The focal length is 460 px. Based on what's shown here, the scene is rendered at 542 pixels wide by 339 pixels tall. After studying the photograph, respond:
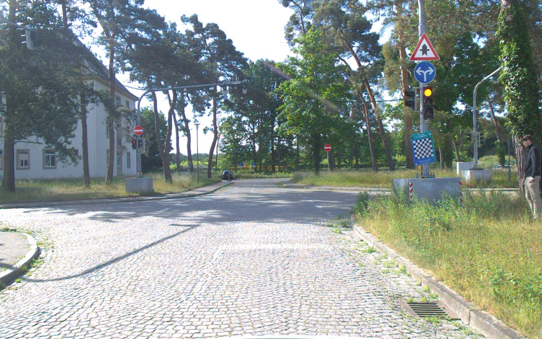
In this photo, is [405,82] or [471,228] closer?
[471,228]

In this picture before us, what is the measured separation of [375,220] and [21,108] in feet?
72.2

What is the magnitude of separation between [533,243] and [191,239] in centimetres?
670

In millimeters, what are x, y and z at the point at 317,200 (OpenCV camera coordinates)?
(1979, 1513, 21272)

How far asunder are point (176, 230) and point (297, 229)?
3.25 metres

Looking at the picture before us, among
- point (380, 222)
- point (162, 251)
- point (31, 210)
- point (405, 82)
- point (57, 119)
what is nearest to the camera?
point (162, 251)

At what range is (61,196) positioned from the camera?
88.8 ft

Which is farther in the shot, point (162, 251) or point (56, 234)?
point (56, 234)

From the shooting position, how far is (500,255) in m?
6.44

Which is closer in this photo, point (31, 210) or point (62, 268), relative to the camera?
point (62, 268)

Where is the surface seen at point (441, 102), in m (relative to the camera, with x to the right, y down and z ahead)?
(15.33, -5.64, 41.96)

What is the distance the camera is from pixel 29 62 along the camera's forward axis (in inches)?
1010

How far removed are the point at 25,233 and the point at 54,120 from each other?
13.4 meters

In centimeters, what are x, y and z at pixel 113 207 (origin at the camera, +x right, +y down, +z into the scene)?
(-713, 171, 2005)

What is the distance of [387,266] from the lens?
24.5 ft

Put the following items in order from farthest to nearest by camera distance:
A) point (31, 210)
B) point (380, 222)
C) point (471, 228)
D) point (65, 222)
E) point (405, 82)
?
point (405, 82), point (31, 210), point (65, 222), point (380, 222), point (471, 228)

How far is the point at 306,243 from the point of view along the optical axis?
945cm

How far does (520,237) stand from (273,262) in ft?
12.7

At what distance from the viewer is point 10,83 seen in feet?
80.4

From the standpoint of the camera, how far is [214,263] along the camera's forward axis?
24.8 feet

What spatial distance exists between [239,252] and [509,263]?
4.57 meters

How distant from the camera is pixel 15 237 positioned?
1178cm

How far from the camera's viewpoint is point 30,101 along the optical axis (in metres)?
26.9
